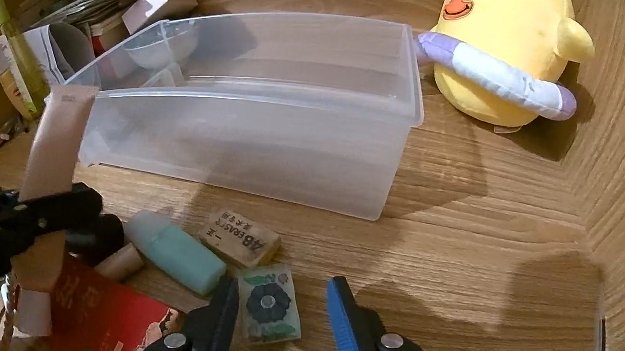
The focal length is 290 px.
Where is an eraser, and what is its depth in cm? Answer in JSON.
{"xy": [241, 237], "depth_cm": 15.2}
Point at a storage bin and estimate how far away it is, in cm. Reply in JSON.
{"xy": [247, 121], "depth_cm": 13.5}
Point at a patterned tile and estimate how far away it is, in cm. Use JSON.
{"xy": [271, 308], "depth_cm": 12.6}
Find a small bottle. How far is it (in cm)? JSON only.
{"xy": [176, 254], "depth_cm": 14.6}
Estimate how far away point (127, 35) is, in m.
0.300
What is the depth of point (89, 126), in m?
0.179
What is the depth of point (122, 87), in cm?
23.5
